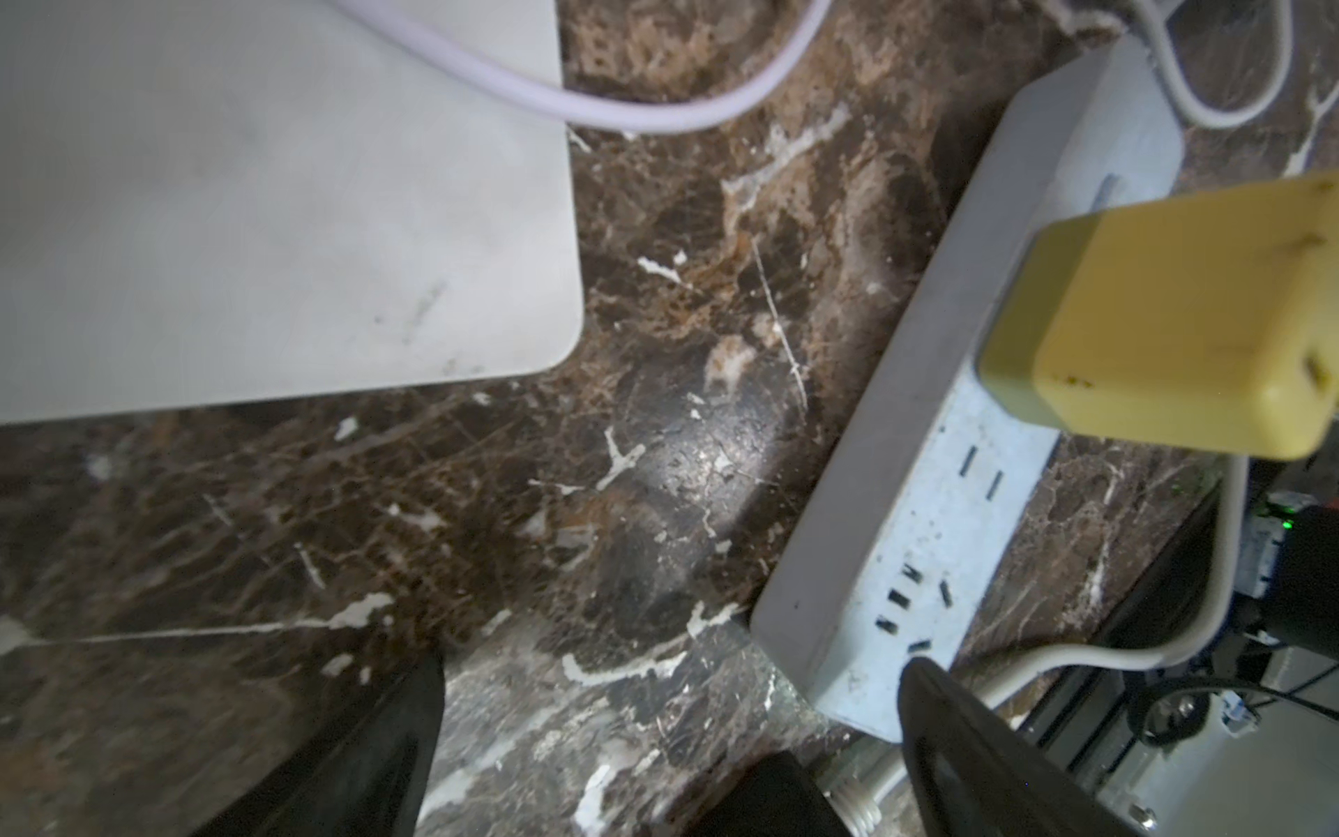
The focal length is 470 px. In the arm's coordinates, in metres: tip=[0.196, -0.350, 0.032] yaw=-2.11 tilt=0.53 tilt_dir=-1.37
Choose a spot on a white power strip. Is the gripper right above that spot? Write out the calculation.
White power strip: pixel (909, 521)
Going straight down, the gripper lands at: (629, 627)
Offset right in the image ≈ 0.058 m
Offset up in the image ≈ 0.025 m
Image right, in the arm's axes = (cos(yaw), sin(yaw)) = (cos(-2.11), sin(-2.11)) = (-0.513, -0.858)
Image up, in the arm's axes = (-sin(yaw), cos(yaw)) = (0.858, -0.513)
Move = offset right × image right + offset up × image up = 0.058 × (-0.513, -0.858) + 0.025 × (0.858, -0.513) = (-0.008, -0.063) m
New position = tip + move = (0.196, -0.350) + (-0.008, -0.063) = (0.188, -0.413) m
Length of the move = √((-0.008)² + (-0.063)²) = 0.064 m
Lined up (within 0.02 m)? 0.064 ≥ 0.02, so no
